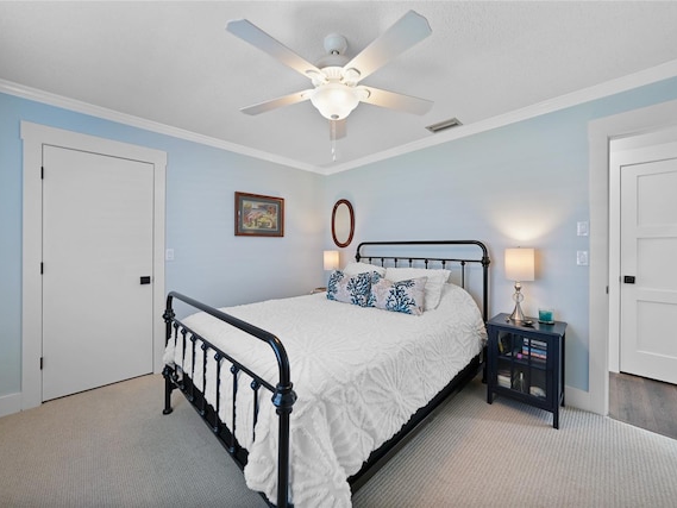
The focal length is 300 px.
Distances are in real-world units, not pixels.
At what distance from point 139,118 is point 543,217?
371 cm

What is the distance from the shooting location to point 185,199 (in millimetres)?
3225

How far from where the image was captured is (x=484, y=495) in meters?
1.53

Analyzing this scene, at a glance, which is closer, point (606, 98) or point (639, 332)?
point (606, 98)

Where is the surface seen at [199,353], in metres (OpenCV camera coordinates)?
(-0.90, 0.65, 1.99)

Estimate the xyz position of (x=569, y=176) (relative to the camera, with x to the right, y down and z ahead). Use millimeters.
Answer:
(1861, -622, 2357)

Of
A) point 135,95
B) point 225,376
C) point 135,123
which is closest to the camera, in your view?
point 225,376

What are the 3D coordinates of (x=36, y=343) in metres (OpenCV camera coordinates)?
(-2.38, 0.70, 2.47)

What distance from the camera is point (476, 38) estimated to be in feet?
5.60

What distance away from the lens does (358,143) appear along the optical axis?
344cm

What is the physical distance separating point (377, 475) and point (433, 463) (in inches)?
13.9

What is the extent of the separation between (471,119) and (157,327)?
3654 mm

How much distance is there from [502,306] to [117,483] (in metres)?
3.01

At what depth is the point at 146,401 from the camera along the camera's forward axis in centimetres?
254

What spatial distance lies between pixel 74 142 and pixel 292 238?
7.71ft

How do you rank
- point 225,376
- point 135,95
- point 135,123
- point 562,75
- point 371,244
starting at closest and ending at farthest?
1. point 225,376
2. point 562,75
3. point 135,95
4. point 135,123
5. point 371,244

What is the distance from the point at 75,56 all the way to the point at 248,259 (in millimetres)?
2286

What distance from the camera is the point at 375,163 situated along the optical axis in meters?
3.84

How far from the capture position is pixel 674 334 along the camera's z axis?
2.65 meters

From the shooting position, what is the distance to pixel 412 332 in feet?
6.47

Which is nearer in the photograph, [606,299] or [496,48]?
[496,48]

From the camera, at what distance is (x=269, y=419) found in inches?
46.7
